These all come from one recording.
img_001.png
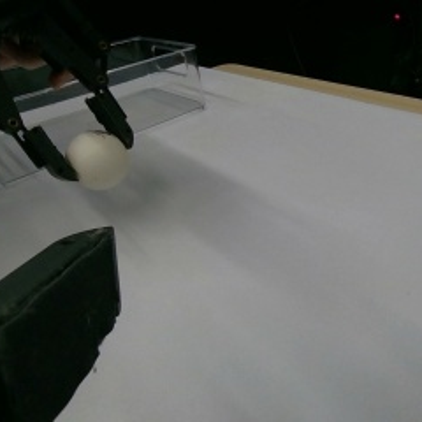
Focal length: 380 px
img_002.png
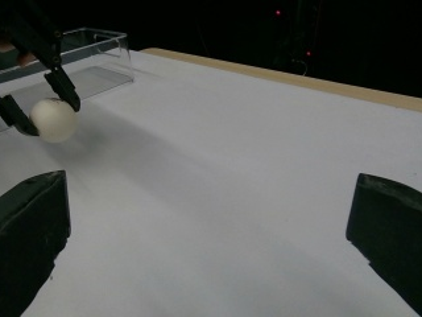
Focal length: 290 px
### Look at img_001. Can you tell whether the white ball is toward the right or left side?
left

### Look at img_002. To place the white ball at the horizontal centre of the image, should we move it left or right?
right

